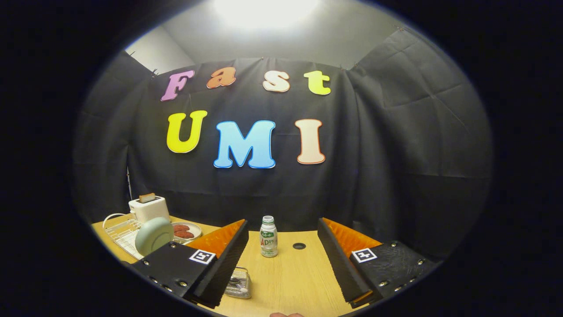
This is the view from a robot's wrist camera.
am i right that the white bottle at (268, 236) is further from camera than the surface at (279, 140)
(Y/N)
N
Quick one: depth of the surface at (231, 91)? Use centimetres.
76 centimetres
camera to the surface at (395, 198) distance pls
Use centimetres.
53 centimetres
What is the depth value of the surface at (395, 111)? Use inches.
21 inches
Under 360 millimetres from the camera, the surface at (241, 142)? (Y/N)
N
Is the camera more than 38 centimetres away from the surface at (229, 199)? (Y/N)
Y
